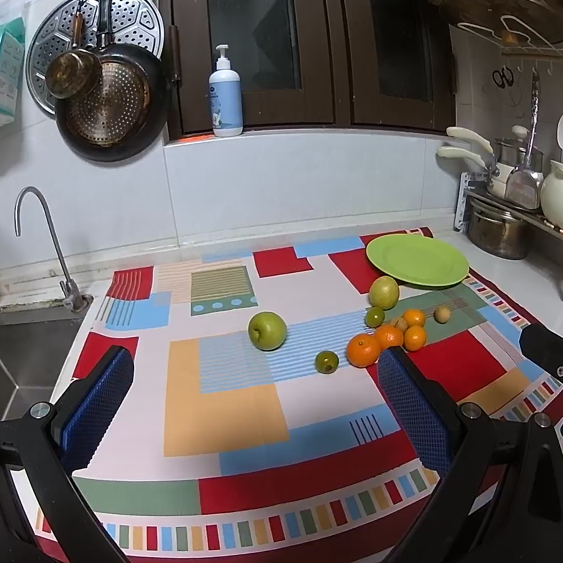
Q1. Would pushing the large orange at pixel (364, 348) to the left, as seen from the camera, move it toward the green apple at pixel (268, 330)?
A1. yes

Q2. Is it wrong to say that the large orange at pixel (364, 348) sits right of the green apple from the camera's point of view?
A2. no

